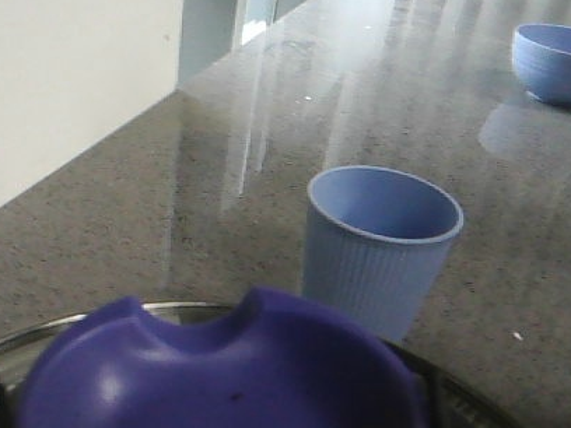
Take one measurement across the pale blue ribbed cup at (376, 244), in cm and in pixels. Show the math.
Physical span ≈ 7.5 cm
Opposite edges: (308, 211), (437, 275)
Apparent span = √((437 − 308)² + (275 − 211)²) = 144 px
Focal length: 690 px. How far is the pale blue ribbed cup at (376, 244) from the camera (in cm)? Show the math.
Depth = focal length × physical span / apparent span = 690 × 7.5 / 144 = 35.9 cm
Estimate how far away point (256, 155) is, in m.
0.642
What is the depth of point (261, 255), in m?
0.502
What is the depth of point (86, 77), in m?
0.584
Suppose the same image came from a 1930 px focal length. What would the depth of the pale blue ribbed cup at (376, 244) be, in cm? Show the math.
Depth = focal length × physical span / apparent span = 1930 × 7.5 / 144 = 100.5 cm
